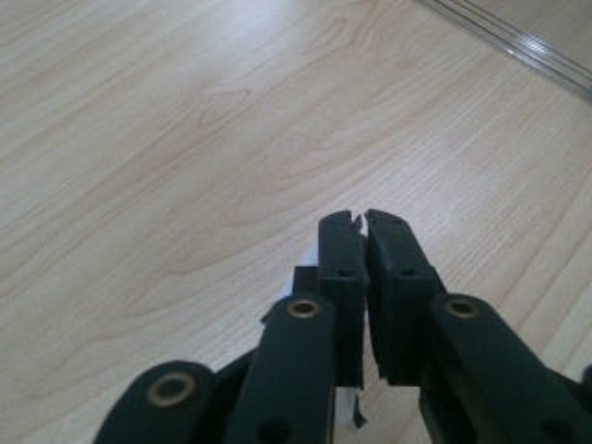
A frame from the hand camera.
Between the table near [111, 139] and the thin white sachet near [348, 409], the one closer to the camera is the thin white sachet.
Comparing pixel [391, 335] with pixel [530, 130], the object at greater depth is pixel [530, 130].
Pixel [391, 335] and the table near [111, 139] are 16.9 cm apart.
